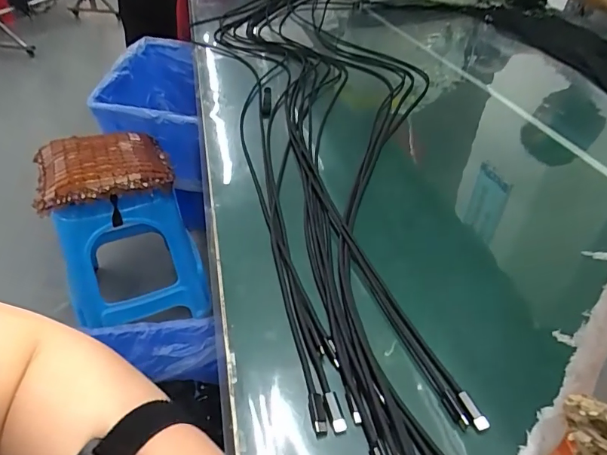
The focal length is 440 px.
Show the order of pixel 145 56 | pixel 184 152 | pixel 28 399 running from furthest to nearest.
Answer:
pixel 145 56 > pixel 184 152 > pixel 28 399

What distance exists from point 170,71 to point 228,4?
27.7cm

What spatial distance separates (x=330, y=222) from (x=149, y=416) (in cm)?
28.3

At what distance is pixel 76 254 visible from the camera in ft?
3.432

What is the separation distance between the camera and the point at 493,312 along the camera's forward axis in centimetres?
169.2

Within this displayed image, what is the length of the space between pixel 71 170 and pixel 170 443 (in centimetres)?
87.6

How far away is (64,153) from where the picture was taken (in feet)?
3.322

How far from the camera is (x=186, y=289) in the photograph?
1226mm

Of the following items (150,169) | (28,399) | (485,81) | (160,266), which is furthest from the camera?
(485,81)

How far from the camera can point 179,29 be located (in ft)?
4.273

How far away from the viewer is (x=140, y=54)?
131.9 centimetres

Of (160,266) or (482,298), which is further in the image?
(482,298)

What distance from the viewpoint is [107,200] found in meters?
0.959

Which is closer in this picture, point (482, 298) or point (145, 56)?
point (145, 56)

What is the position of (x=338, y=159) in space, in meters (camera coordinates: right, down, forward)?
(0.087, -0.172, 1.109)

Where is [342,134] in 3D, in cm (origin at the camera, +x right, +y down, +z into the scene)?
(9.6, -22.7, 107.4)

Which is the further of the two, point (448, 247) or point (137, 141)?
point (448, 247)

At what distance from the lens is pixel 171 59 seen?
1342mm

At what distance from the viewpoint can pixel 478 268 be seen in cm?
163.8

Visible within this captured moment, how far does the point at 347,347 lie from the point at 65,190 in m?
0.805

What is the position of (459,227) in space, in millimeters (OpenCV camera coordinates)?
(543, 2, 1533)

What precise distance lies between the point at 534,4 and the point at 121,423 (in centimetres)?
167.9

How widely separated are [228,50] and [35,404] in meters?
0.792
